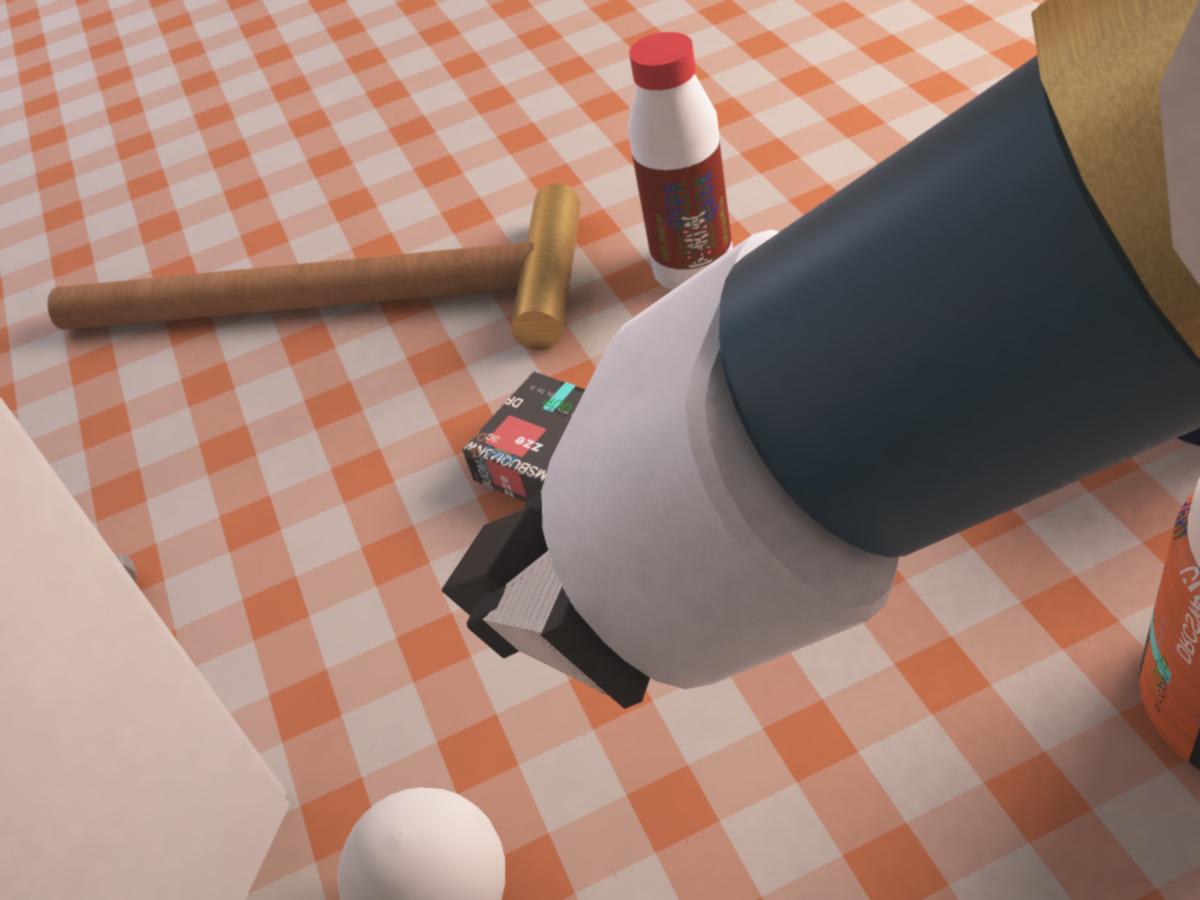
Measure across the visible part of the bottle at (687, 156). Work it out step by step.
Physical span ≈ 4.3 cm
Edges: (634, 166), (720, 151)
Span in pixels = √((720 - 634)² + (166 - 151)²) = 87 px
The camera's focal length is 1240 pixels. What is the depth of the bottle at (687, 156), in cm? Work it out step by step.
Depth = focal length · physical span / span in pixels = 1240 · 4.3 / 87 = 61.3 cm
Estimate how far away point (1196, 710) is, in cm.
40.9
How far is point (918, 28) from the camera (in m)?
0.798
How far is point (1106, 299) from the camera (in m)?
0.176
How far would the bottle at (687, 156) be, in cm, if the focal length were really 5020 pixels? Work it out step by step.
Depth = focal length · physical span / span in pixels = 5020 · 4.3 / 87 = 248.1 cm
